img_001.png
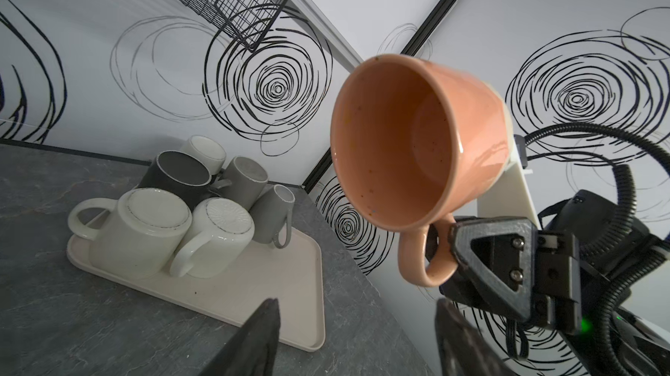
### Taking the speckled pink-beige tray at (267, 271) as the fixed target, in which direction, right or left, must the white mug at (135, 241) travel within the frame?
right

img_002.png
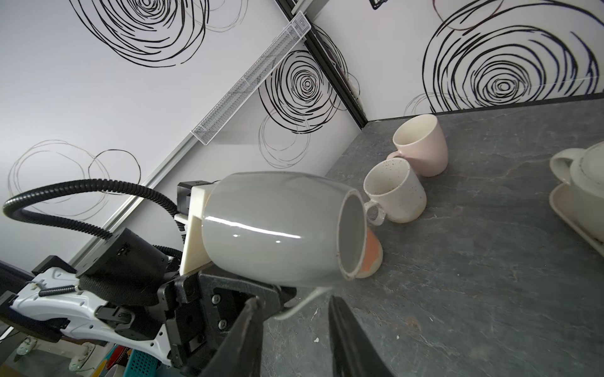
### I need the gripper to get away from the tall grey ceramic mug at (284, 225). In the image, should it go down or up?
down

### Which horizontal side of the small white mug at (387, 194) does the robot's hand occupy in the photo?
left

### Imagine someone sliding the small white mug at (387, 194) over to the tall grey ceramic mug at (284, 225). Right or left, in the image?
left

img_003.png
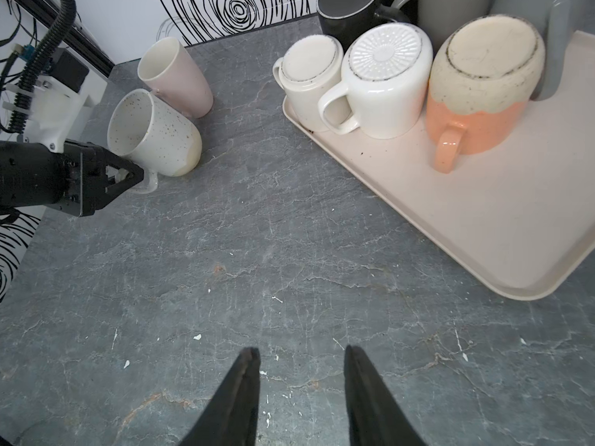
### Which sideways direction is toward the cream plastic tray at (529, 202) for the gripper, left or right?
right

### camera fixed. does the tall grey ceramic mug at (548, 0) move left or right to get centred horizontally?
left

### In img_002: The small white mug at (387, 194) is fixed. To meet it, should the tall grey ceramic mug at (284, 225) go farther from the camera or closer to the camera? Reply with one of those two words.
farther

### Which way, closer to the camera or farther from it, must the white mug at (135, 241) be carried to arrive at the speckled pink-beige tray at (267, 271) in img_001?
farther

